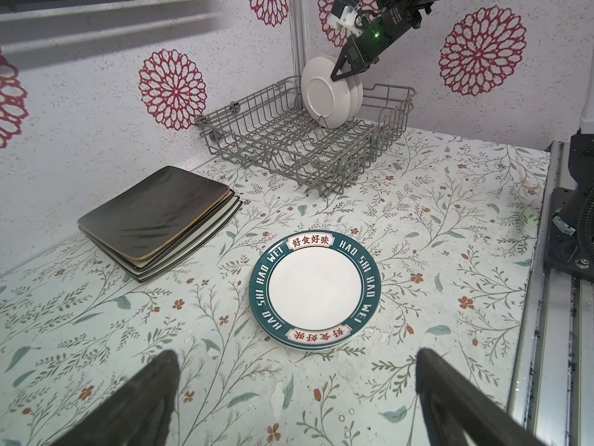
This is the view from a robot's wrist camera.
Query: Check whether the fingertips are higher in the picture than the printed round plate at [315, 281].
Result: No.
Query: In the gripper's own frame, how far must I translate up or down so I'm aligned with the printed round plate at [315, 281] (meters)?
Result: The gripper's vertical error to the printed round plate at [315, 281], expressed in its own frame, is 0.15 m down.
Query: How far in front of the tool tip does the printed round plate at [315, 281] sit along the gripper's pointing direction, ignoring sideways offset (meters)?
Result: The printed round plate at [315, 281] is 0.22 m ahead.
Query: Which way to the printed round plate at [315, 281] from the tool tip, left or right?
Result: Looks like right.
